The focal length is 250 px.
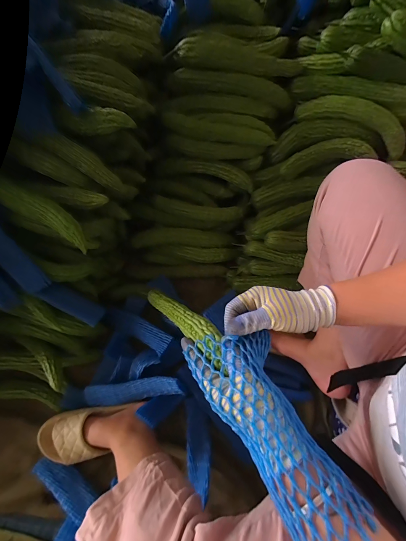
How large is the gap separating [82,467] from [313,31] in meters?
1.169

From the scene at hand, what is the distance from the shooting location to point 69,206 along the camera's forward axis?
0.485 meters

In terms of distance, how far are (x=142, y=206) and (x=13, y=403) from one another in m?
0.565

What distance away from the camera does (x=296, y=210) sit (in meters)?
0.569

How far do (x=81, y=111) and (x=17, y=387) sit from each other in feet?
2.029

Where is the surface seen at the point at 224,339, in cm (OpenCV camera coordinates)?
(2.6, 8.4, 31.0)

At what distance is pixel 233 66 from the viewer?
0.521 metres

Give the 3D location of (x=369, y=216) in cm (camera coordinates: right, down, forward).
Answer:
(27.4, -8.8, 41.6)

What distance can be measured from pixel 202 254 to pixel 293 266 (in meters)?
0.228

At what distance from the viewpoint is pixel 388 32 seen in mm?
462

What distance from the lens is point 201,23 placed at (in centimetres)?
59.3

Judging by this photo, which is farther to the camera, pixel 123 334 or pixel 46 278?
pixel 123 334

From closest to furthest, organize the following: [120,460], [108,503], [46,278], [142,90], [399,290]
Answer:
[399,290] < [108,503] < [120,460] < [46,278] < [142,90]

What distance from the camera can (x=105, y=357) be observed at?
600 millimetres

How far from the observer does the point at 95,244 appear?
21.73 inches

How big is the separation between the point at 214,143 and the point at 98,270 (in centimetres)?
41.0

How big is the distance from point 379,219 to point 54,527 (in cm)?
86.2

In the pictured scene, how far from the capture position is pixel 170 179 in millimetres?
674

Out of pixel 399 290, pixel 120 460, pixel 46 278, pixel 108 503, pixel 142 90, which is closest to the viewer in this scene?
pixel 399 290

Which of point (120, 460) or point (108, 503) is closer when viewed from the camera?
point (108, 503)

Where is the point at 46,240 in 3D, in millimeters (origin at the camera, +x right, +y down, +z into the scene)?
(-333, -65, 536)

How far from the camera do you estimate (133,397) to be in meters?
0.561

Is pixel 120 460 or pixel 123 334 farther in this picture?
pixel 123 334
